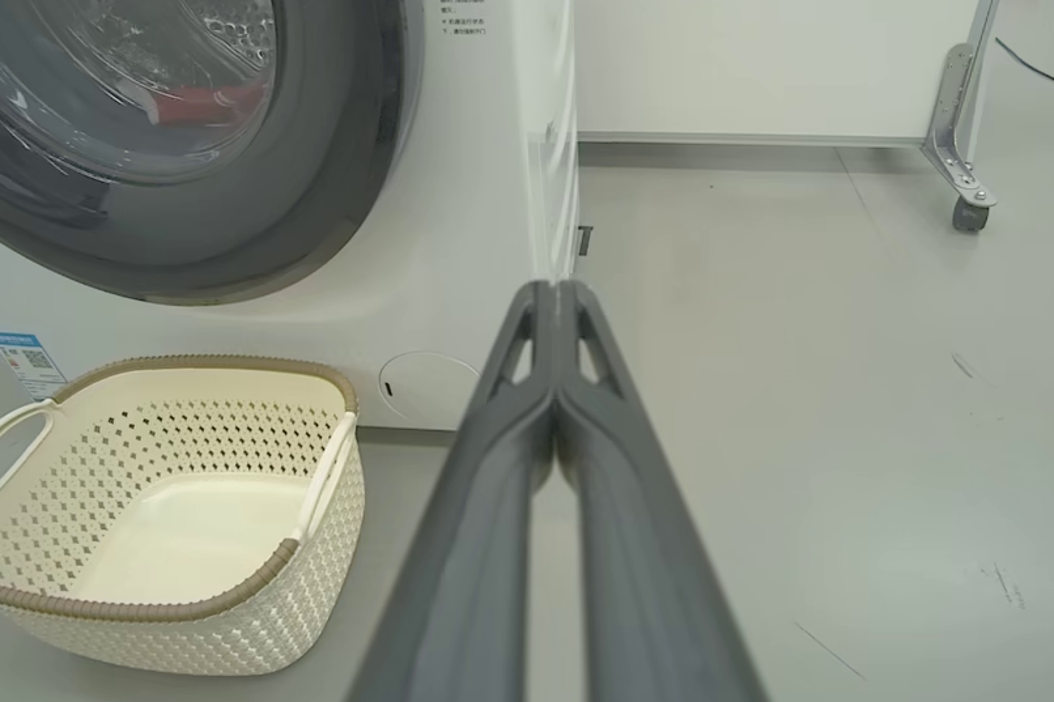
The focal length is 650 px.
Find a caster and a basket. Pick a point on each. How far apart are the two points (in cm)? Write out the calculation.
Caster: pixel (967, 213), depth: about 90.1 cm
Basket: pixel (158, 537), depth: about 57.9 cm
Offset across the image: about 100.6 cm
Depth offset = 90.1 - 57.9 = 32.2 cm
Straight-line distance = sqrt(offset across the image^2 + depth offset^2) = sqrt(100.6^2 + 32.2^2) = 105.6 cm
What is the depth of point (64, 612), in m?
0.40
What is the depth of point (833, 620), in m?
0.50
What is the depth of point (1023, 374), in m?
0.69
